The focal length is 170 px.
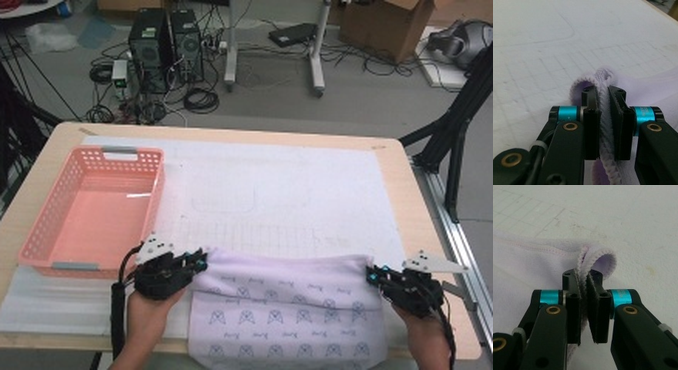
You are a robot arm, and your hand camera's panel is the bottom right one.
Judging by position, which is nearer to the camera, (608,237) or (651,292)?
(651,292)

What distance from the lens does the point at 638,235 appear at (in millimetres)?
189

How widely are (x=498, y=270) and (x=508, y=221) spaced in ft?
0.285

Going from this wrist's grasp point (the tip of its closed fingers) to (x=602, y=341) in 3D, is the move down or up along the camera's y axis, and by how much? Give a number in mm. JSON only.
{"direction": "down", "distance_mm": 25}

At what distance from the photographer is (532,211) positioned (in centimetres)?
21.8

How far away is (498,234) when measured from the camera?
0.178 m

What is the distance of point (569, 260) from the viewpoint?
0.132m

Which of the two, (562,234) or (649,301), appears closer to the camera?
(649,301)

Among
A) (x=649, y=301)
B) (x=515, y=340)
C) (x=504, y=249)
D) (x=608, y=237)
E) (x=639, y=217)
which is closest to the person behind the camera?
(x=515, y=340)

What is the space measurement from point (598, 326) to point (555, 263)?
7.4 centimetres

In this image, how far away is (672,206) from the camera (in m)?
0.219

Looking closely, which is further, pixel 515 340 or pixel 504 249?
pixel 504 249

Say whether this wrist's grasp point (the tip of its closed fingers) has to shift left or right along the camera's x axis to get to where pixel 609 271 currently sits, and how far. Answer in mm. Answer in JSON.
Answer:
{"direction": "right", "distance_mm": 26}

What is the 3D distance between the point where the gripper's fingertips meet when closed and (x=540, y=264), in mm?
53

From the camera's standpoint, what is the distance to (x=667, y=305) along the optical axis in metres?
0.142

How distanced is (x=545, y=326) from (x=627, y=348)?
3.1 centimetres

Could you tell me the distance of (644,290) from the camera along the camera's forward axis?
15.0cm

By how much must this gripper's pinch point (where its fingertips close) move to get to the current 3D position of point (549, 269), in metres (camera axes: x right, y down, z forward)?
(-0.025, -0.013, 0.028)

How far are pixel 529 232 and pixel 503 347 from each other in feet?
0.547

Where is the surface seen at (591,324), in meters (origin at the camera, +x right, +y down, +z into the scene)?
(0.003, 0.024, 0.087)

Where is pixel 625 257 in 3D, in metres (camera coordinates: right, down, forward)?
(0.038, -0.019, 0.171)

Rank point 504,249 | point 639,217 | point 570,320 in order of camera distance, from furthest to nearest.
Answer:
point 639,217, point 504,249, point 570,320

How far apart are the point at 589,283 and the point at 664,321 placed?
7.6 centimetres

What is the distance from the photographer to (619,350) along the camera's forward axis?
7.0 centimetres

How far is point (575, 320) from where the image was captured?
79 millimetres

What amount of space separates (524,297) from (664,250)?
141mm

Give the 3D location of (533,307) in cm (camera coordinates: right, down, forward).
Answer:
(-2.4, 1.4, 7.6)
